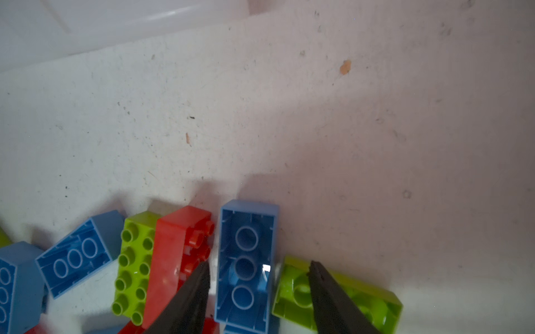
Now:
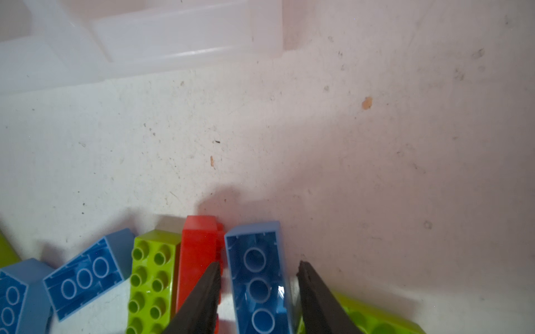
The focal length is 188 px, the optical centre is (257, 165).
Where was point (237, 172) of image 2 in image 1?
[213, 148]
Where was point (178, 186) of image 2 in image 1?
[155, 165]
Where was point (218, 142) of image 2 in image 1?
[193, 118]
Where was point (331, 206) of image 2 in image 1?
[308, 179]
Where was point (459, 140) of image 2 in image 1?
[443, 103]
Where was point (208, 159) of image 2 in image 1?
[184, 136]
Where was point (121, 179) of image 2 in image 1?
[100, 161]
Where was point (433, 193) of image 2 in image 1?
[414, 161]
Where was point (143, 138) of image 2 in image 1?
[118, 117]
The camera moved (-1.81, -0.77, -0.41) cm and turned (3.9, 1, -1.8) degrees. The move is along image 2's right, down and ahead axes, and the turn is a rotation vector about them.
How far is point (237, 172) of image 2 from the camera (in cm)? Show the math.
Same point in image 1: (213, 148)
Lens distortion: small
Corrected for the turn = (213, 148) rotated by (-3.9, -1, 1.8) degrees = (210, 159)
Parallax in x = 210 - 237 = -27 px
Pixels from centre = 210 - 257 = -47 px
Depth = (focal length × move right - pixels from centre × move ahead) / parallax = (188 × (-1.81) - (-47) × (-0.41)) / (-27) = (-340.28 - 19.27) / (-27) = -359.55 / (-27) = 13.3 cm
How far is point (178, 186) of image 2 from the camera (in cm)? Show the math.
Same point in image 1: (155, 165)
Lens distortion: small
Corrected for the turn = (155, 165) rotated by (-3.9, -1, 1.8) degrees = (150, 175)
Parallax in x = 150 - 178 = -28 px
Pixels from centre = 150 - 257 = -107 px
Depth = (focal length × move right - pixels from centre × move ahead) / parallax = (188 × (-1.81) - (-107) × (-0.41)) / (-28) = (-340.28 - 43.87) / (-28) = -384.15 / (-28) = 13.7 cm
